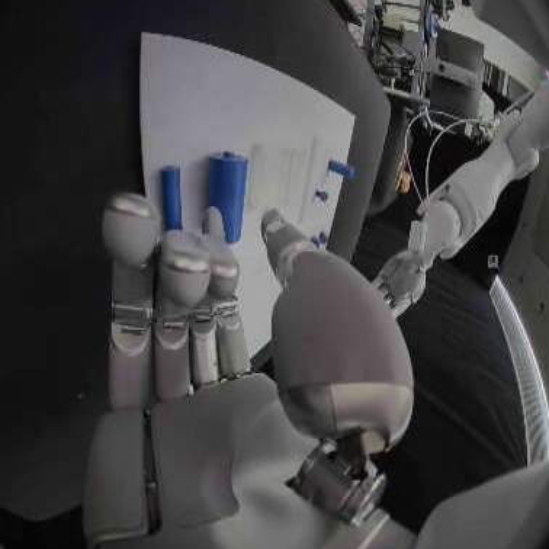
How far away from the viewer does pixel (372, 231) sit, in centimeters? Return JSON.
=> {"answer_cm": 221.8}
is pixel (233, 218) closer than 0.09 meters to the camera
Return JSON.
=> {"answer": false}
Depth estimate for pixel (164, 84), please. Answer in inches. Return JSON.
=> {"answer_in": 3.7}
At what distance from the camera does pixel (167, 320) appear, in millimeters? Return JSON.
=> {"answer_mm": 80}
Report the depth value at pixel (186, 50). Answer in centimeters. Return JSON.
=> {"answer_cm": 9.2}
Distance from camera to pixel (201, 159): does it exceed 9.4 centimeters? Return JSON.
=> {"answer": true}
